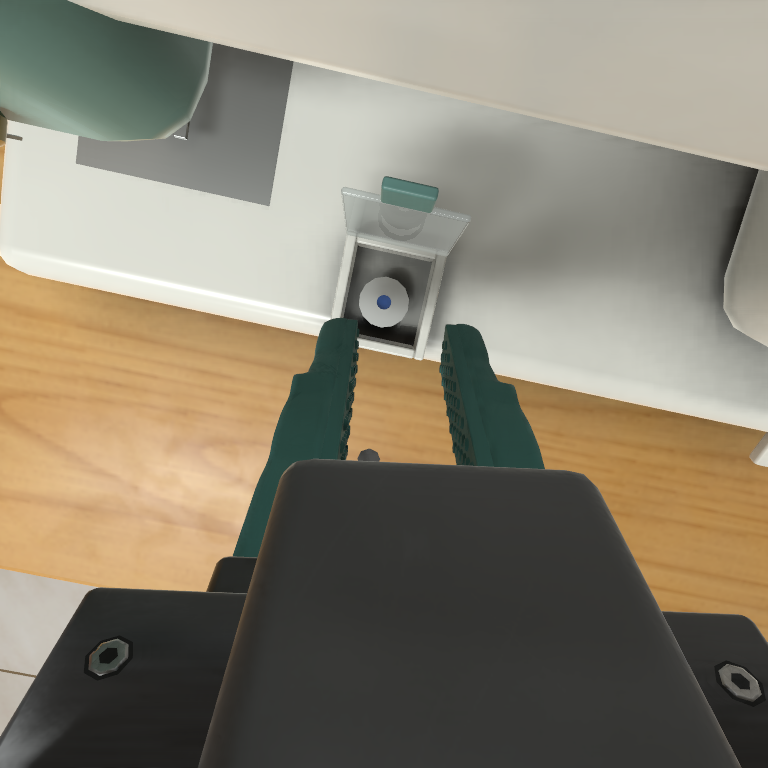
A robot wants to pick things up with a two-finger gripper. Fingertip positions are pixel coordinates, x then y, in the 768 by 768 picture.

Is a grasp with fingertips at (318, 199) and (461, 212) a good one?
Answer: Yes

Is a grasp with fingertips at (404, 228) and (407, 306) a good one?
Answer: No

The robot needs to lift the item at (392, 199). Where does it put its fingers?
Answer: [[379, 251], [402, 161]]

